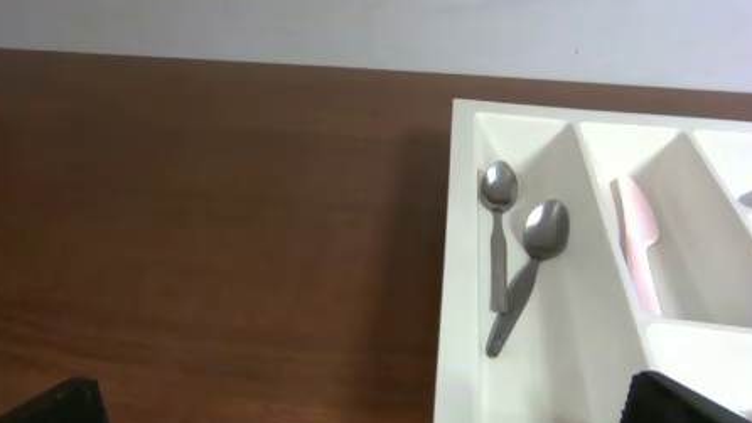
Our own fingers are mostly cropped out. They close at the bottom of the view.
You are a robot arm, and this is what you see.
[INFO] lateral correction for the long shiny metal handle at (x=520, y=292): right
[INFO] the spoon at (x=499, y=181) ahead of fingertips along the gripper's pointing direction: 12.0 inches
[INFO] the spoon at (x=499, y=181) lateral offset from the jaws: right 3.8 inches
[INFO] the long shiny metal handle at (x=520, y=292) forward distance from tips along the gripper's axis: 8.3 inches
